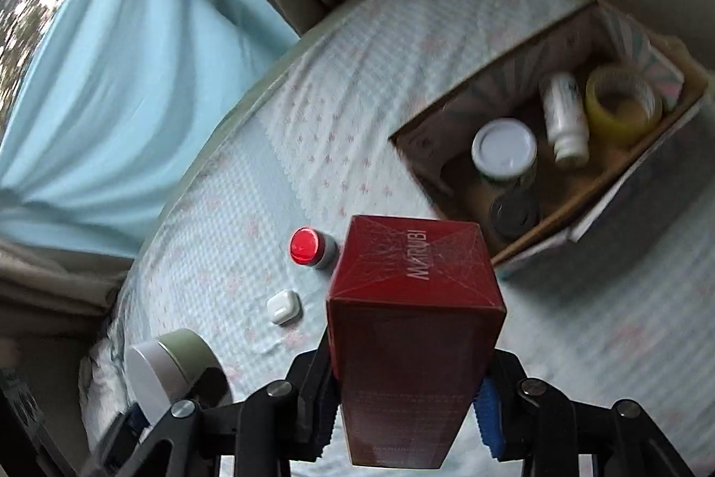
Is the breadth of the red carton smaller than 0.095 m?
Answer: Yes
Not the pixel distance, the real one: how far is the red carton at pixel (415, 302) from the cardboard box at pixel (433, 144) (m)? Leave out the unit.
Answer: 0.316
How far from the camera would you say the cardboard box at pixel (433, 144) is (m)? Leave out the unit.
Answer: 0.363
